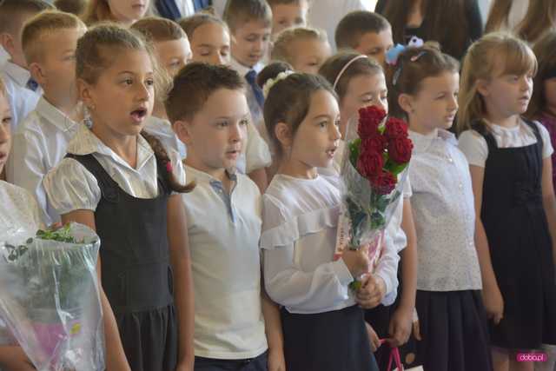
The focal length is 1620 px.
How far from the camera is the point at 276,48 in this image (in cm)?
734

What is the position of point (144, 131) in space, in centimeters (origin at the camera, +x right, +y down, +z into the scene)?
(-40, -16, 484)

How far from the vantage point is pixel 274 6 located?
28.9ft

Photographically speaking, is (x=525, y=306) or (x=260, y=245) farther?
(x=525, y=306)

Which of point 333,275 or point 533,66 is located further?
point 533,66

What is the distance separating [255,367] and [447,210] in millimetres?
1760

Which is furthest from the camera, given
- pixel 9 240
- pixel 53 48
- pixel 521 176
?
pixel 521 176

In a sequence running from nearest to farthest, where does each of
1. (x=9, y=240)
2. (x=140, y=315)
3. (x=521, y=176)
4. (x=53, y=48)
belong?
(x=9, y=240) < (x=140, y=315) < (x=53, y=48) < (x=521, y=176)

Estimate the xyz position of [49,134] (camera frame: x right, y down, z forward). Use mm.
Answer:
(-772, -173, 5457)

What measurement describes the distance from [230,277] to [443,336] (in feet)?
5.39

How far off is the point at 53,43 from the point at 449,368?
6.54 ft

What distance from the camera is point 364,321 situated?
17.4ft

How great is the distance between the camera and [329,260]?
5.00 m

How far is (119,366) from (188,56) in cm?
226

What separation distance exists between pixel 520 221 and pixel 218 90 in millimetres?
2484

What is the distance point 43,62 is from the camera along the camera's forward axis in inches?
222

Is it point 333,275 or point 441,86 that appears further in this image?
point 441,86

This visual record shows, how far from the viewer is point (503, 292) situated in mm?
7004

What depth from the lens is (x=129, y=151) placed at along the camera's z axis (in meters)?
4.48

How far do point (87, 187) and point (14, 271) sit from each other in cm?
58

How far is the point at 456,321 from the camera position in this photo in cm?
629

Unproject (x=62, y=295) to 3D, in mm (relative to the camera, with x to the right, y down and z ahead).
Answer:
(-478, 244, 3586)

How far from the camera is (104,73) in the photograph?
4344mm
